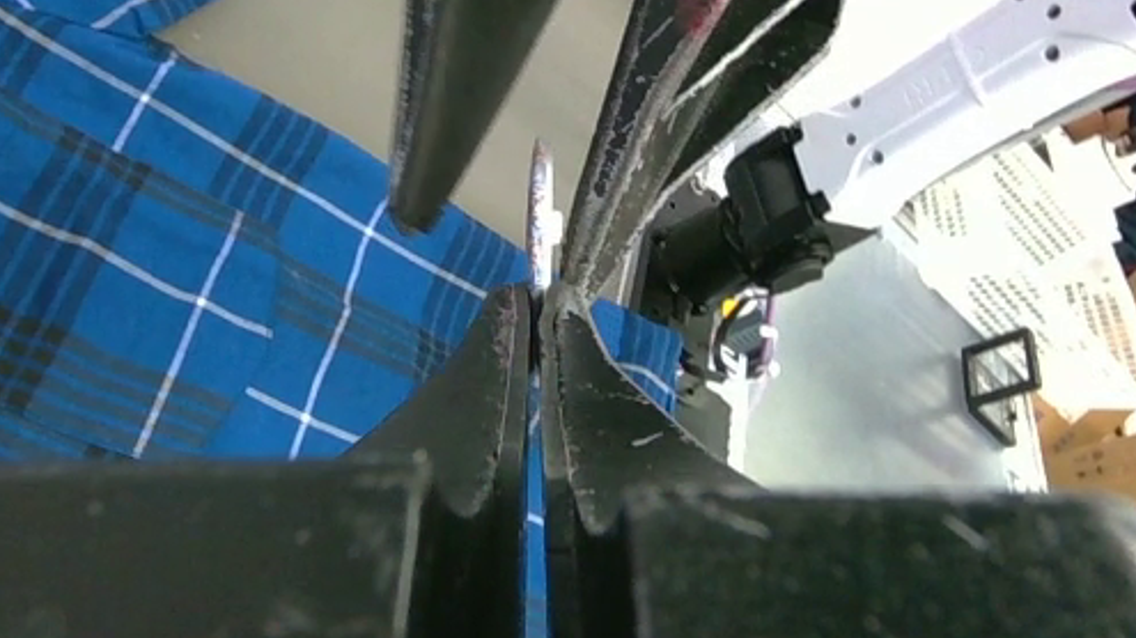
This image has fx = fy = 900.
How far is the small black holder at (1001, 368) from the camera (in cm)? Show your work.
Actual size ≈ 10.5 cm
Edges: (994, 338), (1012, 444)
Size in the image = √((1012 − 994)² + (444 − 338)²) = 108 px
Depth = focal length × actual size / size in the image = 900 × 10.5 / 108 = 87.5 cm
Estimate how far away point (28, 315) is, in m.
0.34
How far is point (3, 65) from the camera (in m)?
0.38
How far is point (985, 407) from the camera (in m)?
0.88
